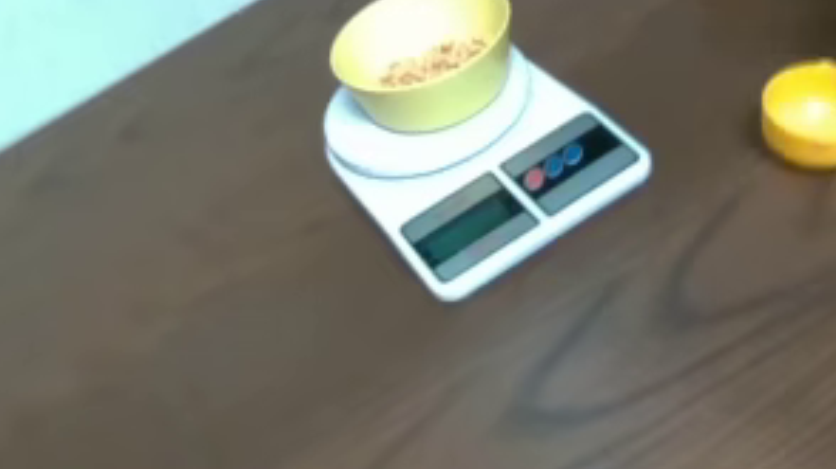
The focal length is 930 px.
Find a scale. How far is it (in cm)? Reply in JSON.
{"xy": [473, 191], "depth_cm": 56.1}
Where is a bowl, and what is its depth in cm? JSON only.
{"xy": [442, 9], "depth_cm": 62.3}
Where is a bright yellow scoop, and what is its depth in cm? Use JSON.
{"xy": [828, 106], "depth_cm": 52.2}
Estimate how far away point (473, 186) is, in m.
0.563
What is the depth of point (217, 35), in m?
0.857
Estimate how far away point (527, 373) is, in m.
0.483
